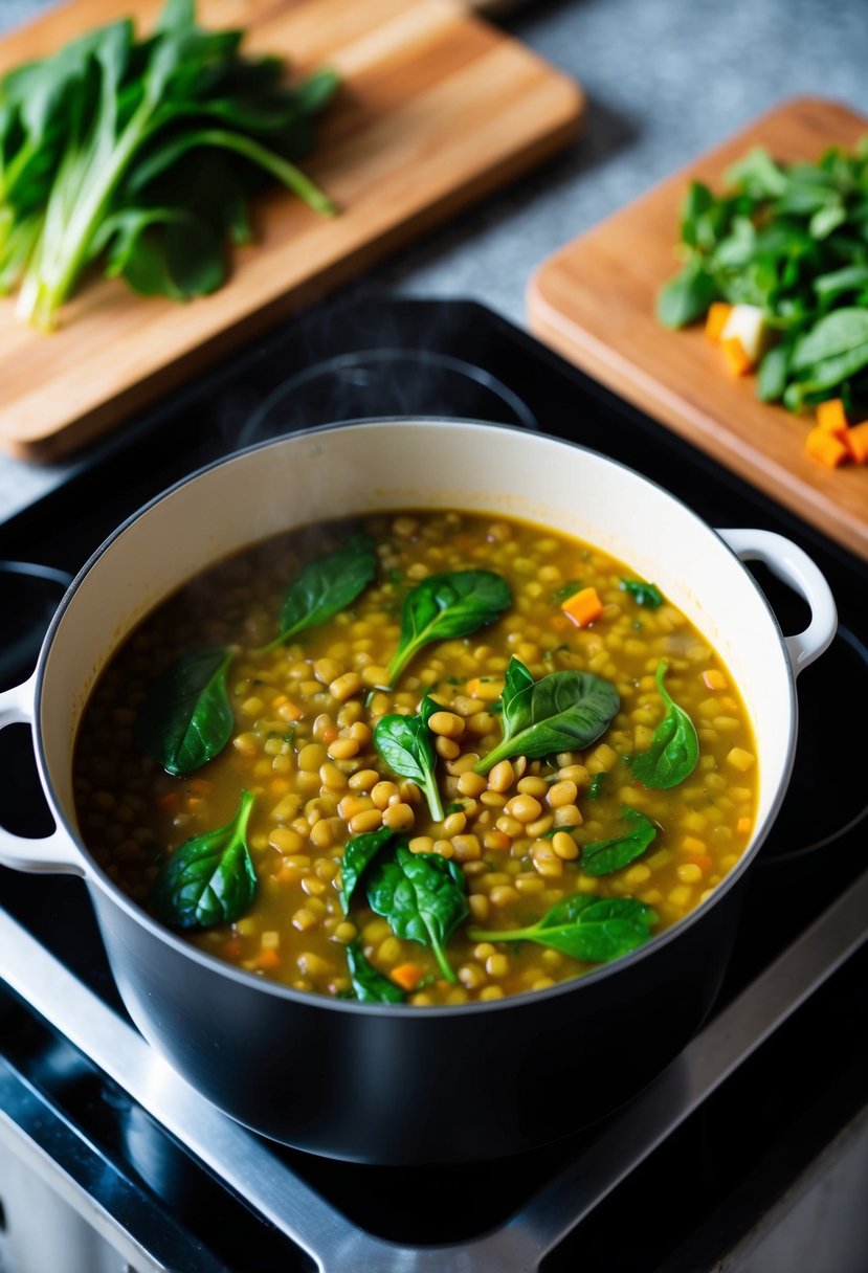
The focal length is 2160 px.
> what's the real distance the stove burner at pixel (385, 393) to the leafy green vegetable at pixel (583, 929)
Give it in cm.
34.7
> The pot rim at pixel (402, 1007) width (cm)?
22.3
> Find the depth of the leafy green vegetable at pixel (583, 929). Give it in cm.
70.7
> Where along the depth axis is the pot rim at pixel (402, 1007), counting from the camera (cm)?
63.4
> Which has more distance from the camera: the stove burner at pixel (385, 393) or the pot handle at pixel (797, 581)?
stove burner
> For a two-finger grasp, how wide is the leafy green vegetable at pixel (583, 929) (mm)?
22
